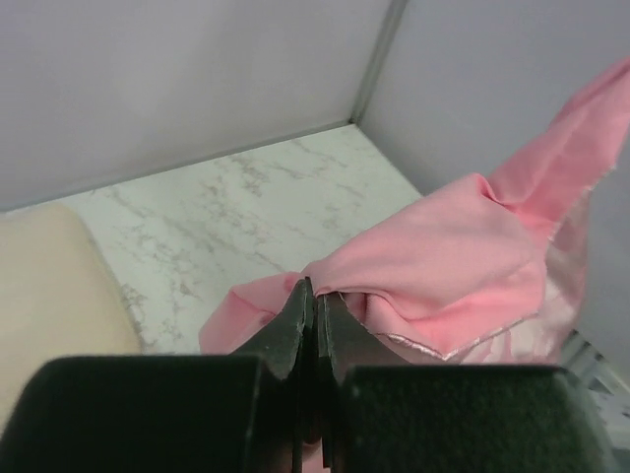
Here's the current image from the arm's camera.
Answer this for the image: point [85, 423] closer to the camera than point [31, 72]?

yes

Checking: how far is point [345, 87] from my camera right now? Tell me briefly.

0.965 m, roughly.

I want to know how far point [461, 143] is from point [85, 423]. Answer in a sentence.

That's roughly 0.912 m.

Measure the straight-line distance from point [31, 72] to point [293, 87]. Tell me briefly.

Close to 0.485 m.

